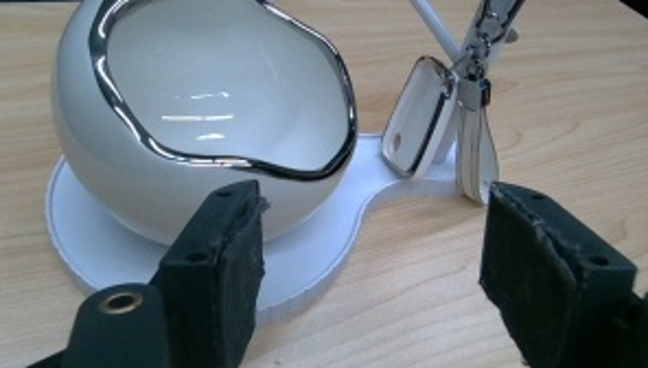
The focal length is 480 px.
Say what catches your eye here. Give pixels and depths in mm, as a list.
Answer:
- white bowl (202, 115): 257 mm

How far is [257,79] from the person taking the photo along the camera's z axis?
259mm

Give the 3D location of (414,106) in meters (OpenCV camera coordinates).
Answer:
(0.054, -0.046, 0.282)

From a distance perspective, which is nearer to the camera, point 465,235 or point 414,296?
point 414,296

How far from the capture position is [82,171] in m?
0.184

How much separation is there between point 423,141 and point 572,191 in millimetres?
134

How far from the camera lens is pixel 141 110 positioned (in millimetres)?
240

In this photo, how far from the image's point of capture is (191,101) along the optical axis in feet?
0.833

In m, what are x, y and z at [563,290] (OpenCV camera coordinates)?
(0.037, 0.016, 0.073)

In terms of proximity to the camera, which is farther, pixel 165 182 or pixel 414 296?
pixel 414 296

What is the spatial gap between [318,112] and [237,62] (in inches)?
2.03

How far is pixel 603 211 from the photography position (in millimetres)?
322

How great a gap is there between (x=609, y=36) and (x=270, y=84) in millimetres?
463

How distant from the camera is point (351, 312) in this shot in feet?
0.782

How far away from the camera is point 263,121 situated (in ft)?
0.869

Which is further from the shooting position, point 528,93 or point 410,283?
point 528,93

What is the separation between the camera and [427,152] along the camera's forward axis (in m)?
0.274

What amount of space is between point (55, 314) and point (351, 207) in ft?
0.510
